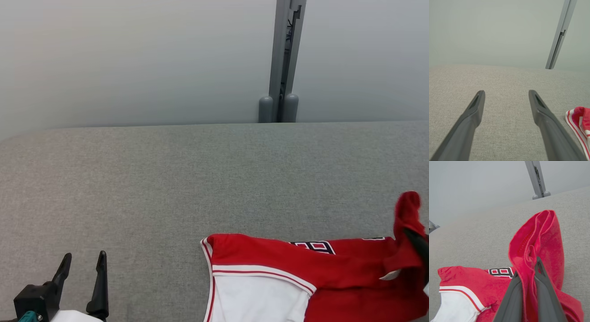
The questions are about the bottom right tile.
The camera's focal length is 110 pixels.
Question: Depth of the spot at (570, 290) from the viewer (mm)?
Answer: 175 mm

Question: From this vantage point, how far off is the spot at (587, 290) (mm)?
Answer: 163 mm

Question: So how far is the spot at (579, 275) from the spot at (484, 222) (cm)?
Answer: 37.5 cm

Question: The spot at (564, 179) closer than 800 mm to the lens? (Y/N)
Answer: Y

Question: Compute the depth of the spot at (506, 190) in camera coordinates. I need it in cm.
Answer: 67.1 cm

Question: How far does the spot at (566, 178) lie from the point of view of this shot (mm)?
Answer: 526 mm

